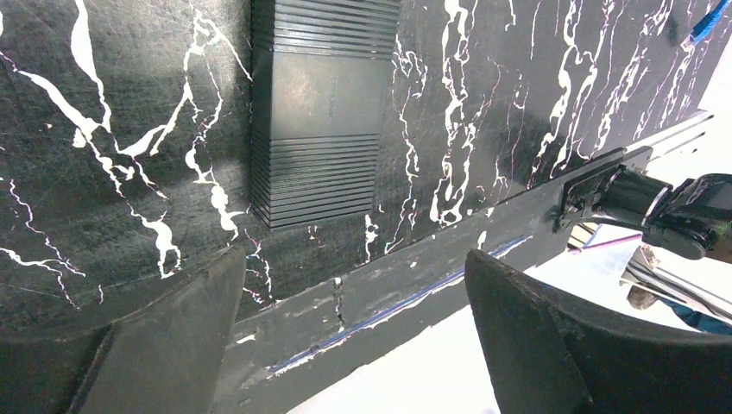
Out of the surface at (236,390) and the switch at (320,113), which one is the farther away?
surface at (236,390)
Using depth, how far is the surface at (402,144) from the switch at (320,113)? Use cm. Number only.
8.9
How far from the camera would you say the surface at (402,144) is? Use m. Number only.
0.257
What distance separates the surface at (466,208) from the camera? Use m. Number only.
0.334
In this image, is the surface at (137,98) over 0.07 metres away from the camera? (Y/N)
Y.
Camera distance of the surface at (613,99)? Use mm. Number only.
397
